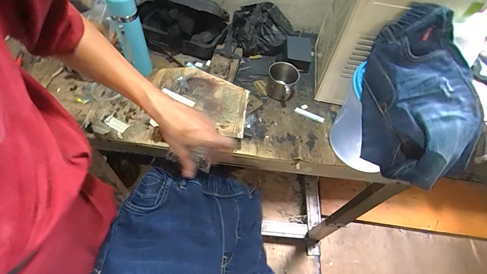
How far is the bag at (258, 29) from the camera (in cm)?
80.9
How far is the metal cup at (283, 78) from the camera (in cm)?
70.3
